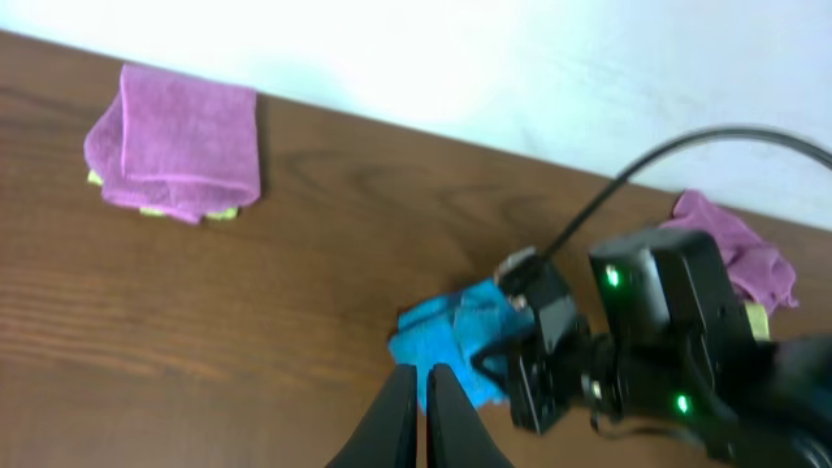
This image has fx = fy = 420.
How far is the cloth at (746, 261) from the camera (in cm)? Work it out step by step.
Actual span ≈ 25.3 cm
Opposite edges: (678, 200), (796, 305)
Span in the image = √((796 − 678)² + (305 − 200)²) = 158 px
Depth = focal length × actual span ÷ span in the image = 420 × 25.3 ÷ 158 = 67.3 cm
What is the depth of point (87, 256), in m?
0.394
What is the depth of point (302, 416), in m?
0.392
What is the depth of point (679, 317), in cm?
23.7
